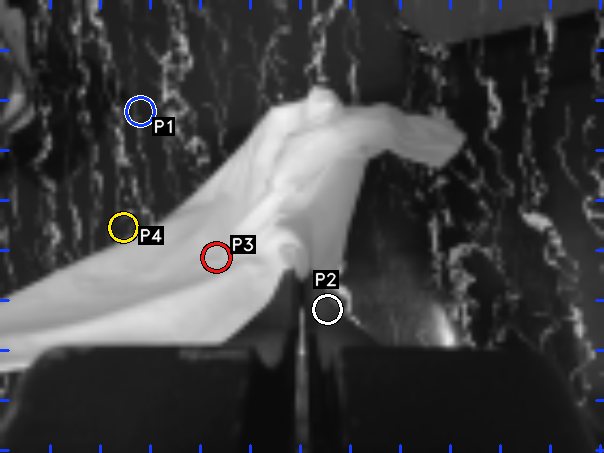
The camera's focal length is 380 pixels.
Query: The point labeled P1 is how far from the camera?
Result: around 21.5in
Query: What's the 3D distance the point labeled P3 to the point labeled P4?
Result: around 9.9in
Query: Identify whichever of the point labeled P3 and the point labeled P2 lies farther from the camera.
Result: the point labeled P3
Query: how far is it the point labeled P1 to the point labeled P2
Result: around 21.2in
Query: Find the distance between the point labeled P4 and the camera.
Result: around 22.3in
